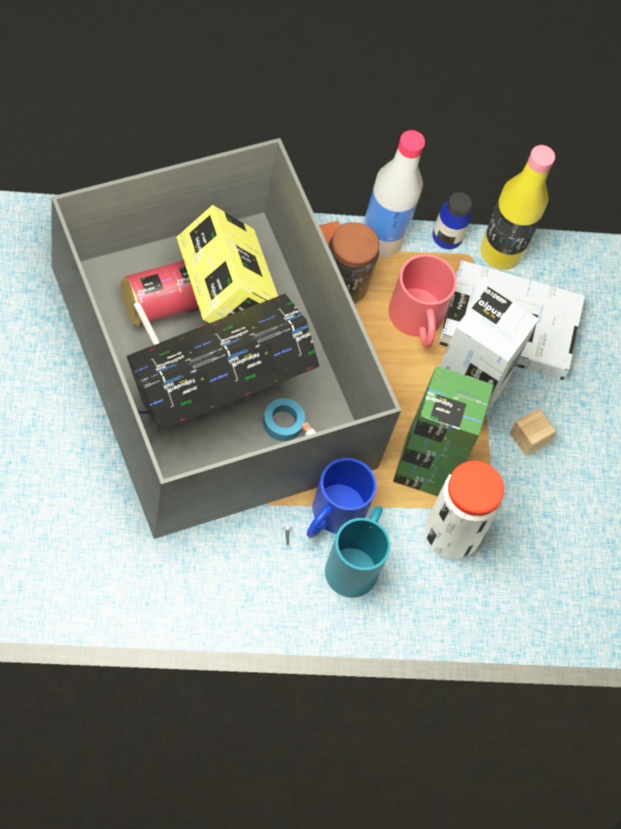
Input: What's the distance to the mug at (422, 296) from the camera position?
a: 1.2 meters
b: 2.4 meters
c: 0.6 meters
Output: b
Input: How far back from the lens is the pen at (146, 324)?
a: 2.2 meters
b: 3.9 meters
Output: a
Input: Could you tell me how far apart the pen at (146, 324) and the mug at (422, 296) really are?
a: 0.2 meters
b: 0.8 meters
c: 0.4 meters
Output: c
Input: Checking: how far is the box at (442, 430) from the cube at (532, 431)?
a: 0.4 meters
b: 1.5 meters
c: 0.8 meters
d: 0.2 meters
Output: d
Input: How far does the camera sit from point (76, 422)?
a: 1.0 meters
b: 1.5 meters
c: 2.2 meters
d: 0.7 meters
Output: c
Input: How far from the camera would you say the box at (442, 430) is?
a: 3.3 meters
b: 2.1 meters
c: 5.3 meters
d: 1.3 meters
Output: b
